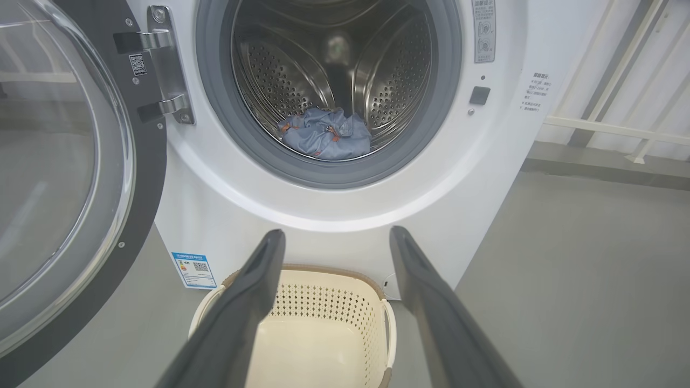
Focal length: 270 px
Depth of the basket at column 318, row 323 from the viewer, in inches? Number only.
20.7

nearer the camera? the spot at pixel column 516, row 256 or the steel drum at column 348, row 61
steel drum at column 348, row 61

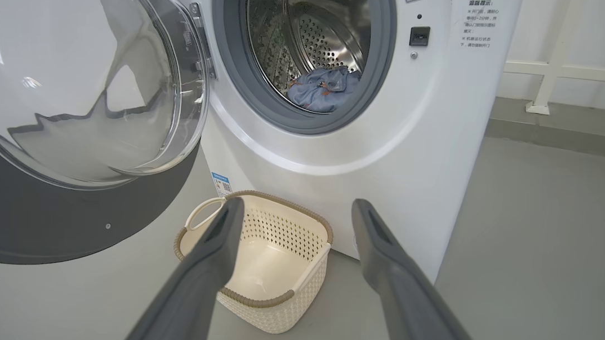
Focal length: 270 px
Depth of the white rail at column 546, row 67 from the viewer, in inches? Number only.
32.9

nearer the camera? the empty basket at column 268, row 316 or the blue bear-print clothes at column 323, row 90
empty basket

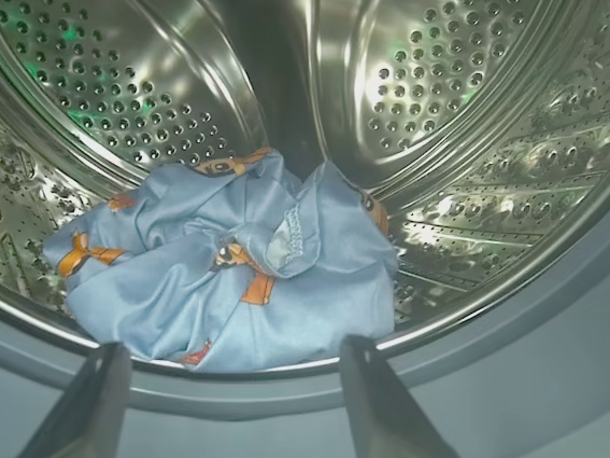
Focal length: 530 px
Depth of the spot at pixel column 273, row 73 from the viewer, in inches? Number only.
16.3

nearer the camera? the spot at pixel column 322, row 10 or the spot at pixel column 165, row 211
spot at pixel column 165, row 211

